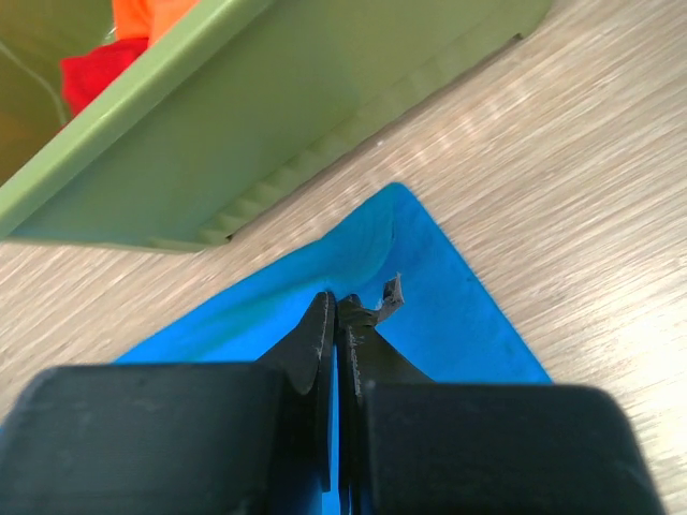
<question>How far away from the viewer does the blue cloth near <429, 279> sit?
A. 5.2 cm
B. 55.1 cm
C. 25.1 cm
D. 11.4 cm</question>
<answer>C.</answer>
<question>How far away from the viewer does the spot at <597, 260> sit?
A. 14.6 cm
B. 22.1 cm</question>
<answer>B.</answer>
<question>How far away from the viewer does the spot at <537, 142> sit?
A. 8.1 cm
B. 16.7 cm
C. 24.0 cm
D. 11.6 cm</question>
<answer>C.</answer>
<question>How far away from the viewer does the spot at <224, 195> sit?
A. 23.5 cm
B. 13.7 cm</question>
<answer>A.</answer>
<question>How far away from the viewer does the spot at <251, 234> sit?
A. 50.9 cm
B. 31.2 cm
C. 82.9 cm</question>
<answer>B.</answer>
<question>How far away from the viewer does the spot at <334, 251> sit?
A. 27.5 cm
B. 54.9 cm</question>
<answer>A.</answer>
